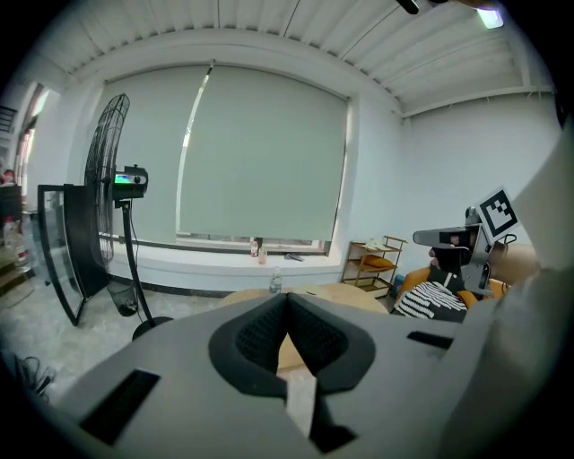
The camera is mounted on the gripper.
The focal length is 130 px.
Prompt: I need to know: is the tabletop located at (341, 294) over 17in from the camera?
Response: Yes.

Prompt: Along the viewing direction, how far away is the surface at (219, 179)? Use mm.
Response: 1239mm.

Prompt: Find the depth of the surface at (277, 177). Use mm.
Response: 1408mm.

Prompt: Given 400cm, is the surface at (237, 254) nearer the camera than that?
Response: Yes.

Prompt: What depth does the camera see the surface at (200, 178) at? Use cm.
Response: 118.0cm.

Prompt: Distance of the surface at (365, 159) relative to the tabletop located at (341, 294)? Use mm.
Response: 1566mm.

